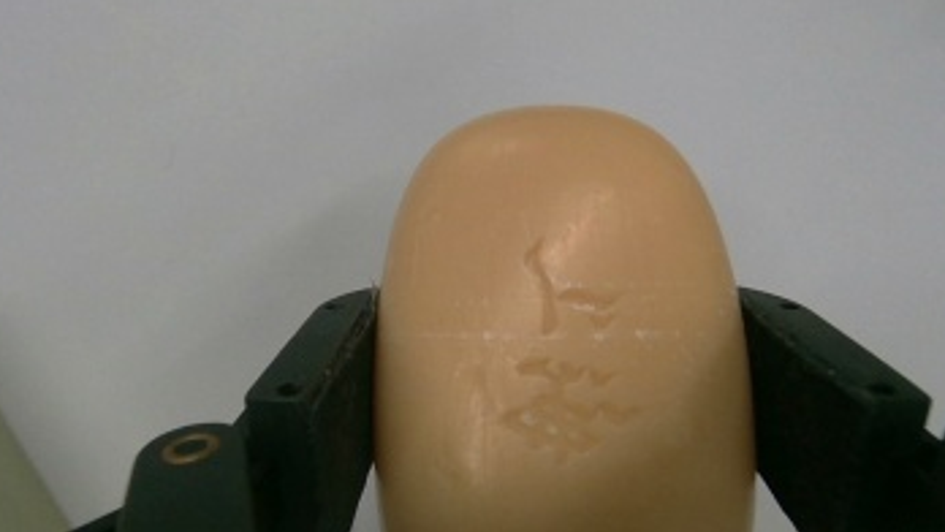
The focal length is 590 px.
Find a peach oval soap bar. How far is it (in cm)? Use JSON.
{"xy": [566, 462], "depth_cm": 7.1}
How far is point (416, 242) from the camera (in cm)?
8.2
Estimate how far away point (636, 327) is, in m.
0.08
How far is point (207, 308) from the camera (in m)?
0.16
